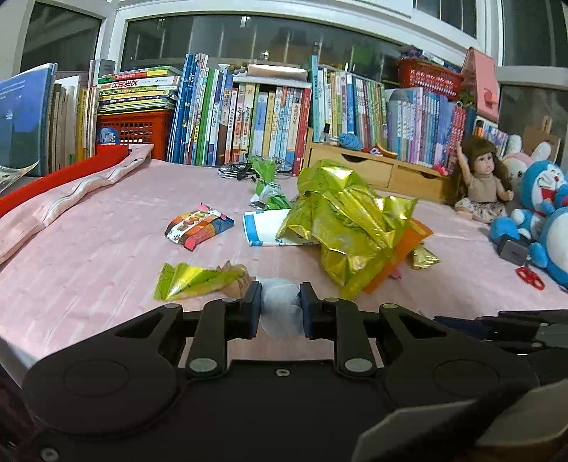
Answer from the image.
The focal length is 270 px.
(1) Does point (475, 95) appear closer to the camera than point (256, 28) in this picture?
Solution: Yes.
(2) Determine whether point (238, 342) is positioned farther from the camera than point (468, 238).
Solution: No.
(3) Quick one: depth of point (364, 82) in inches? Number only.
Solution: 25.5
(4) Checking: how far is point (364, 306) from my camera right now in inches? Number only.
Solution: 9.3
(5) What's the camera depth reading for point (277, 39) in inches? Number only.
Solution: 30.8
(6) What is the true 3D distance from point (364, 82) to point (475, 95) in inches? Number only.
Solution: 15.4
